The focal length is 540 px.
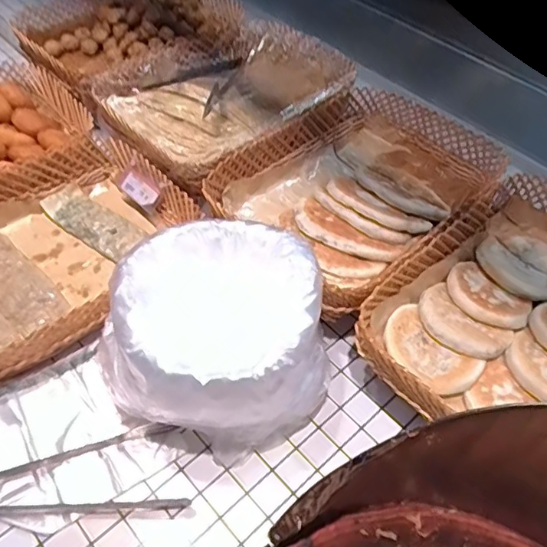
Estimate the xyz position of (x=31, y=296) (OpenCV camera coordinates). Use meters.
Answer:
(-0.317, 0.031, 0.703)

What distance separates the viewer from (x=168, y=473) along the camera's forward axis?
0.625m

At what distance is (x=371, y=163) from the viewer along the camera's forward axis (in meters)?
0.878

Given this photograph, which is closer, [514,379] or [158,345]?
[158,345]

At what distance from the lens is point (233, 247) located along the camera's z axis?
0.616 meters

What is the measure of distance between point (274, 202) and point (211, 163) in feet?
0.366

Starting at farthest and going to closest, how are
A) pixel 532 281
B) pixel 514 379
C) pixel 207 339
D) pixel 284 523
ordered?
pixel 532 281
pixel 514 379
pixel 207 339
pixel 284 523

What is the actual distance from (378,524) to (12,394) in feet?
1.502

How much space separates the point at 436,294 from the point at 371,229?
0.124m

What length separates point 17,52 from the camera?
87.7 centimetres

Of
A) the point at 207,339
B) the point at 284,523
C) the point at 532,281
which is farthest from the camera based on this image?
the point at 532,281

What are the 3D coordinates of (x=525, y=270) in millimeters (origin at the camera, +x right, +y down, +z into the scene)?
(339, -4, 723)

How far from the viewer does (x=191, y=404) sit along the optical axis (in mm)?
520

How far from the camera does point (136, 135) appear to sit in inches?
29.77

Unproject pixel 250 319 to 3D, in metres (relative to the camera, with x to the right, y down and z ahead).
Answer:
(-0.024, 0.046, 0.545)

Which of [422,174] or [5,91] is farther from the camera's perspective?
[422,174]

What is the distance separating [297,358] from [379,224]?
0.940 feet

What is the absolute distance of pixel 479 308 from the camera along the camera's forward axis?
0.664 meters

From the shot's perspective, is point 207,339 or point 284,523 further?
point 207,339

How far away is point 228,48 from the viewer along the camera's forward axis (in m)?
0.920

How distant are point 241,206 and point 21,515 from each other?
464 mm

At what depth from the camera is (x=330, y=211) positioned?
75.4cm

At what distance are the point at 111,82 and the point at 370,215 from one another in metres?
0.415
